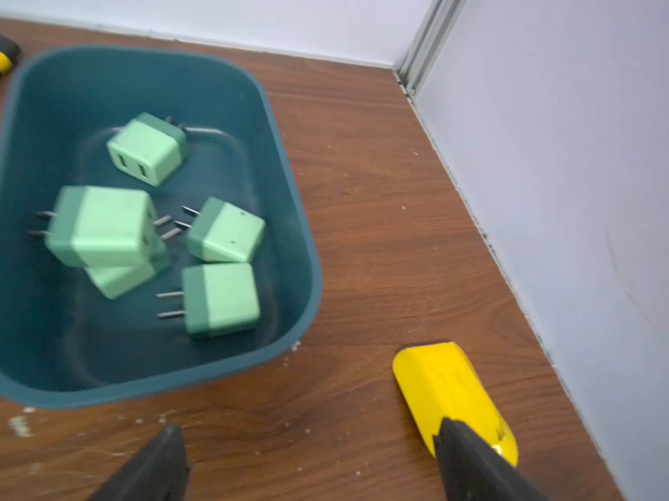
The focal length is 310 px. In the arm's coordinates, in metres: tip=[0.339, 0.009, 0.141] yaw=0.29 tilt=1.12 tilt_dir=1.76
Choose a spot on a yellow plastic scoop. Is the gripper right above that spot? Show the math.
Yellow plastic scoop: pixel (449, 396)
Spot straight below the gripper: (264, 478)
Offset right in the picture ≈ 0.131 m
Offset up in the picture ≈ 0.051 m
Picture right, in the arm's axes = (cos(yaw), sin(yaw)) = (cos(0.29), sin(0.29)) = (0.958, 0.286)
Picture up, in the arm's axes = (-sin(yaw), cos(yaw)) = (-0.286, 0.958)
Move = offset right × picture right + offset up × picture up = 0.131 × (0.958, 0.286) + 0.051 × (-0.286, 0.958) = (0.111, 0.086) m
Goal = tip + move = (0.339, 0.009) + (0.111, 0.086) = (0.450, 0.095) m
Length of the move = √(0.111² + 0.086²) = 0.140 m
Lined up (within 0.02 m)? 0.140 ≥ 0.02, so no
